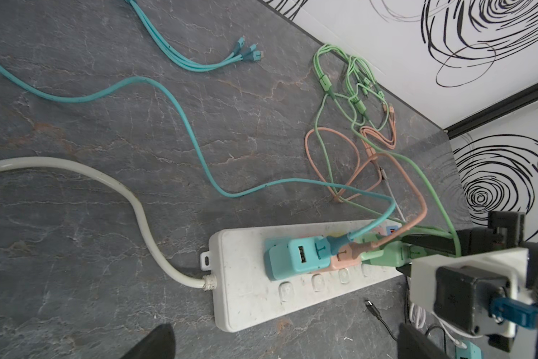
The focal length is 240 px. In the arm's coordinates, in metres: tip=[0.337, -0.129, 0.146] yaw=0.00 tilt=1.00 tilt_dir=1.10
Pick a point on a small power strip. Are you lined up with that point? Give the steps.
Small power strip: at (253, 299)
Where the gripper would land if it went straight down: (188, 314)
Gap right in the image: about 0.045 m
Gap up in the image: about 0.012 m
Image right, in the arm's axes = (cos(yaw), sin(yaw)) = (cos(0.00), sin(0.00)) = (1.000, 0.000)
Image up, in the arm's axes = (-sin(yaw), cos(yaw)) = (0.000, 1.000)
Move = gap right * image right + gap up * image up = 0.045 * (1.000, 0.000) + 0.012 * (0.000, 1.000) = (0.045, 0.012) m
New position = tip + move = (0.337, -0.129) + (0.045, 0.012) = (0.382, -0.117) m
Distance to move = sqrt(0.045^2 + 0.012^2) = 0.047 m
Lined up (within 0.02 m)? 0.047 >= 0.02, so no
